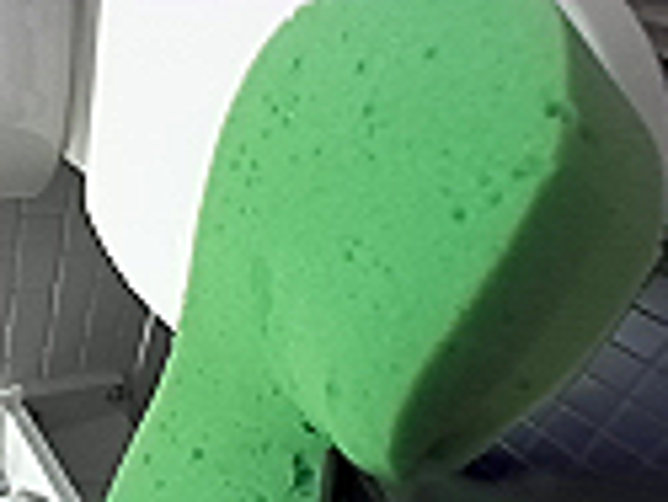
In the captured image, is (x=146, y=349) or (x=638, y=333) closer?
(x=638, y=333)

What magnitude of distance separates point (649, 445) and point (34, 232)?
96.9 cm

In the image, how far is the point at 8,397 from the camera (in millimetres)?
881

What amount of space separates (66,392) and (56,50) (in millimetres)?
758

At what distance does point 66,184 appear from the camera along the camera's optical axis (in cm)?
78.8

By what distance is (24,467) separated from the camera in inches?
32.55

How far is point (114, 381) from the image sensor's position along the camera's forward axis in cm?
106.6

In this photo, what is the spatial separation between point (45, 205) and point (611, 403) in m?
0.911

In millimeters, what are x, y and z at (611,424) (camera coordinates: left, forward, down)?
(-346, 623, 218)

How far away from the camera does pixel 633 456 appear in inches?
24.10

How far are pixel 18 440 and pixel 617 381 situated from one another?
3.284 feet

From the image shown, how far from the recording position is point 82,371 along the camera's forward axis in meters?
1.014

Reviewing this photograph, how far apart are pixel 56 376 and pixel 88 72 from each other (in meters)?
0.728

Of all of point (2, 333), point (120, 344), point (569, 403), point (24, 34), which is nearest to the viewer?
point (24, 34)

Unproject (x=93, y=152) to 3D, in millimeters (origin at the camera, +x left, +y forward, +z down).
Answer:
(271, 500, -112)

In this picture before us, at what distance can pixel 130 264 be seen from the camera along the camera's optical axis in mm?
467

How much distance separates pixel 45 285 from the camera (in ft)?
2.776

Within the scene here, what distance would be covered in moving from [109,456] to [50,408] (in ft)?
0.560

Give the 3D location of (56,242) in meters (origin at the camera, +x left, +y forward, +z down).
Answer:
(0.520, 0.821, -0.015)

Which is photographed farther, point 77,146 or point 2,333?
point 2,333

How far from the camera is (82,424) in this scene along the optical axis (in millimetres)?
1036

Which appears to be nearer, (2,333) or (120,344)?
(2,333)

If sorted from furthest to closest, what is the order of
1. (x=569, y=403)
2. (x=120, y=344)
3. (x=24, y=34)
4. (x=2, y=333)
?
(x=120, y=344), (x=2, y=333), (x=569, y=403), (x=24, y=34)
